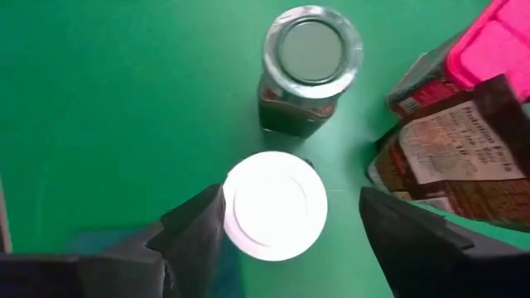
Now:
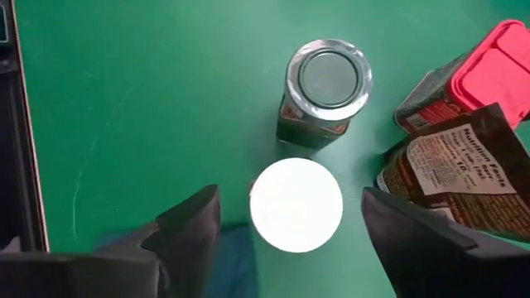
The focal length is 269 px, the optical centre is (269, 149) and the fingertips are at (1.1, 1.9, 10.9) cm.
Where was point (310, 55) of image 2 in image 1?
[290, 24]
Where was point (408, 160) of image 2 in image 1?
[401, 146]
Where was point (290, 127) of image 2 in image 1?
[271, 112]
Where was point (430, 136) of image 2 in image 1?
[425, 119]
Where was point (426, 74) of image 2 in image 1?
[419, 57]
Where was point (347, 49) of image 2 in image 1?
[332, 17]
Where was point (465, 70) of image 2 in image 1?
[464, 45]
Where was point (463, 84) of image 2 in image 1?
[461, 61]
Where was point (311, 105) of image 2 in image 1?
[292, 82]
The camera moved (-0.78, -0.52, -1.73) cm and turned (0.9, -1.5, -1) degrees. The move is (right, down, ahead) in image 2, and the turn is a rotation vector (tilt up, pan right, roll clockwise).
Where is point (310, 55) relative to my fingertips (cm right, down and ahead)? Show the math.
Match in image 1: (290, 24)
Lens distortion: small
Without the rotation = (290, 24) rotated by (-0.9, 1.5, 1) degrees = (299, 29)
Disparity in y = 29 - 55 = -26 px
Pixels from centre = 29 - 149 = -120 px
Depth = (focal length * move down - pixels from centre * move ahead) / disparity = (269 * (-0.52) - (-120) * (-1.73)) / (-26) = (-139.88 - 207.6) / (-26) = -347.48 / (-26) = 13.4 cm
Right of the camera = (x - centre x) * depth / focal length = (310 - 269) * 13.4 / 269 = 2.0 cm
Down from the camera = (y - centre y) * depth / focal length = (55 - 149) * 13.4 / 269 = -4.7 cm
From the fingertips = (right, down, depth) - fingertips = (2.0, -4.7, 13.4) - (1.1, 1.9, 10.9) = (0.9, -6.6, 2.5) cm
If I closed now, would that point be between the fingertips? no
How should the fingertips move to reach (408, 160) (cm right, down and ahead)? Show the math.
Match in image 1: (401, 146)
Lens distortion: small
Without the rotation = (401, 146) rotated by (-0.9, 1.5, 1) degrees = (410, 153)
Disparity in y = 153 - 160 = -7 px, too small to triangulate
Estimated depth: about 18.8 cm
Right of the camera = (x - centre x) * depth / focal length = (408 - 269) * 18.8 / 269 = 9.7 cm
Down from the camera = (y - centre y) * depth / focal length = (160 - 149) * 18.8 / 269 = 0.8 cm
From the fingertips = (right, down, depth) - fingertips = (9.7, 0.8, 18.8) - (1.1, 1.9, 10.9) = (8.6, -1.1, 7.9) cm
If I closed now, would that point be between the fingertips? no
